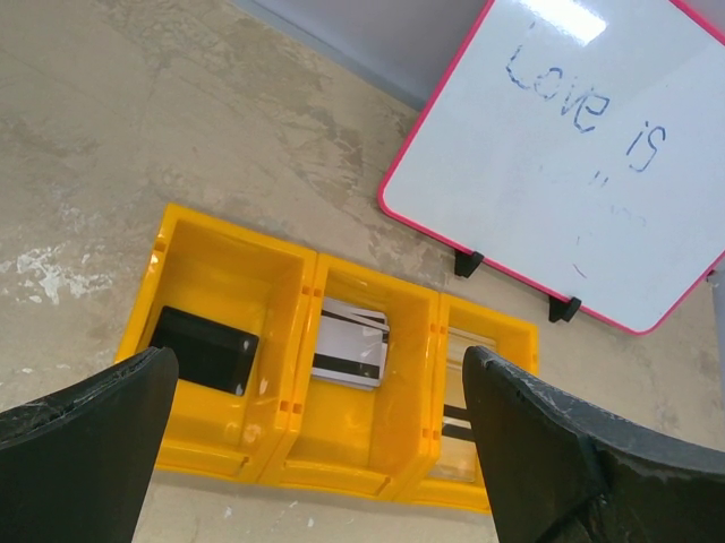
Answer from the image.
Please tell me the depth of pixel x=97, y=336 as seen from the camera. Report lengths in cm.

36.3

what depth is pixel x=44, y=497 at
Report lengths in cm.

7.9

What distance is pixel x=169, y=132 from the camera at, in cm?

44.0

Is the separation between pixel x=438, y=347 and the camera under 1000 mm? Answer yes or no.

Yes

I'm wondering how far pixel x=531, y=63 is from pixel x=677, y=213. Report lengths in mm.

254

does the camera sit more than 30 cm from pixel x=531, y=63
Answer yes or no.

Yes

